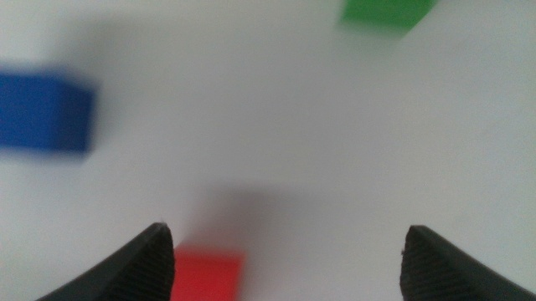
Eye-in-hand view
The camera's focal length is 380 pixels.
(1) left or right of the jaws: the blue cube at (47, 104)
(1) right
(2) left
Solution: (2) left
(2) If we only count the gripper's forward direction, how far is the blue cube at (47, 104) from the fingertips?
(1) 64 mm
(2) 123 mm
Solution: (2) 123 mm
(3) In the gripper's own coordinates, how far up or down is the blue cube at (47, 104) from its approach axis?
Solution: 17 mm up
